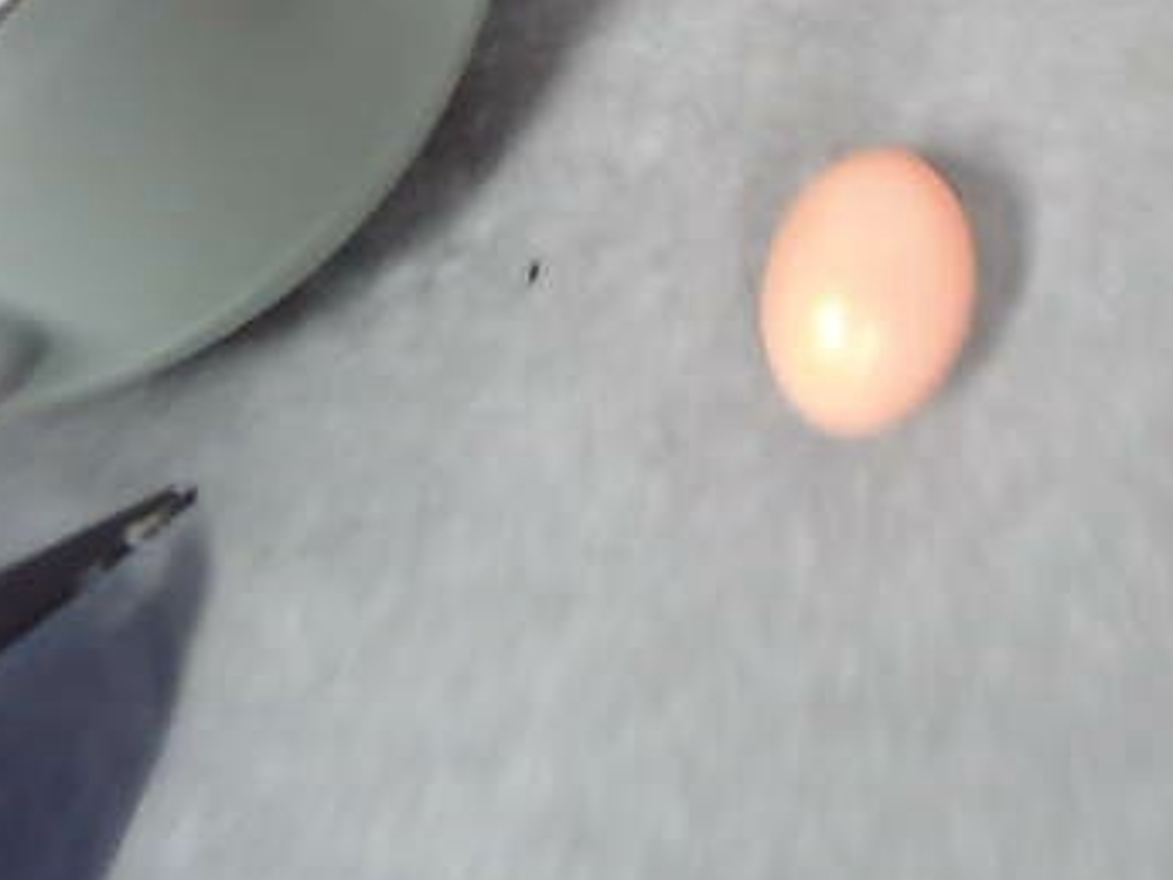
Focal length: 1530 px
What's the grasp width for the egg? Answer in centimetres. Roughly is fine. Just the number.
4
Find the distance between the egg and the camera. Answer in centimetres. Roughly is fine. Just the number.
30
